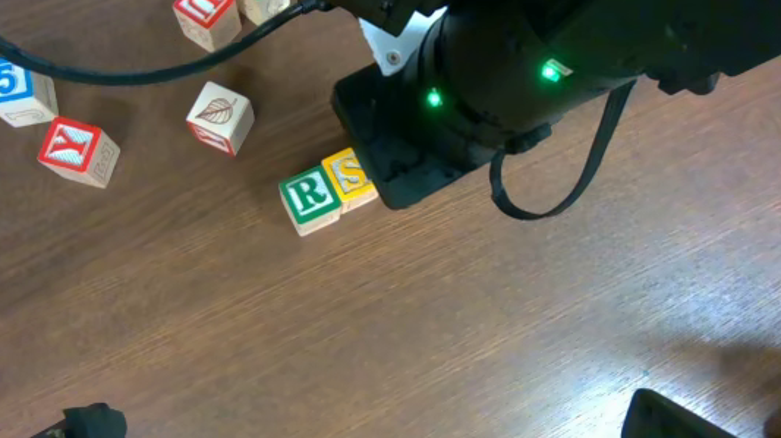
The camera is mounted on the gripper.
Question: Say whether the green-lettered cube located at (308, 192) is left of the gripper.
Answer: Yes

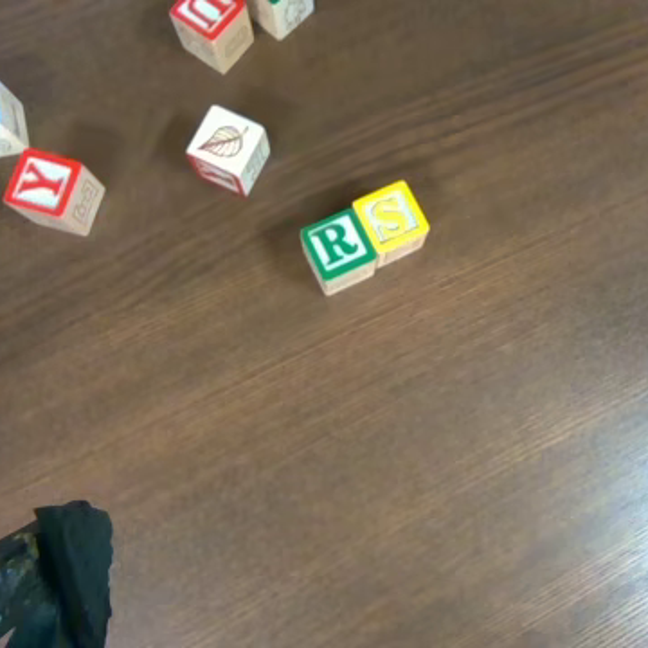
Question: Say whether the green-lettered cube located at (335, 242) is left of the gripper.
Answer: Yes

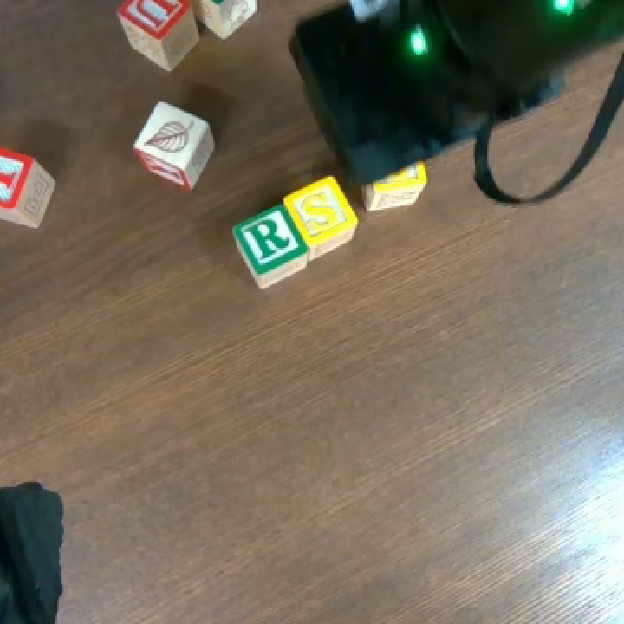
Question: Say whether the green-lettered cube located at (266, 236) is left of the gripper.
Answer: Yes

